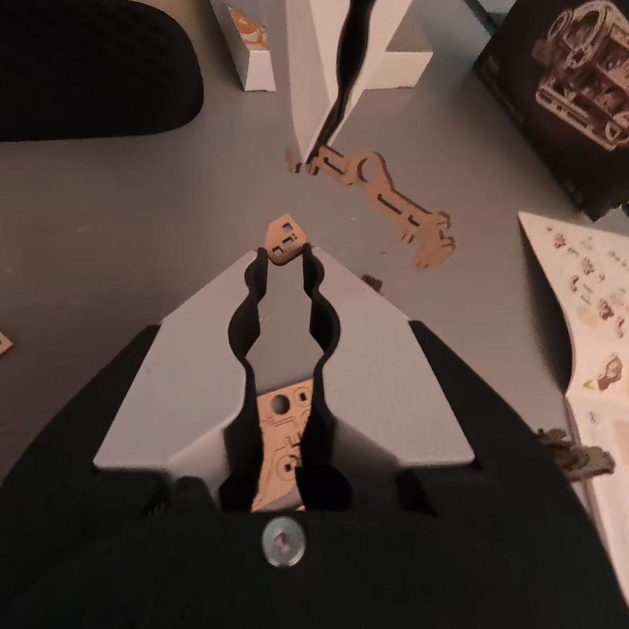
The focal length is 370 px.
* **distance camera to point (587, 228):** 33.1 cm
* **point (111, 375) vs point (583, 241) farther:** point (583, 241)
* **point (573, 276) range from camera:** 28.8 cm
* **point (378, 276) distance from lens:** 25.2 cm
* **point (378, 276) to point (111, 375) dist:** 19.7 cm
* **line length point (583, 241) to point (587, 228):** 2.3 cm
* **camera-to-point (507, 294) distance:** 27.8 cm
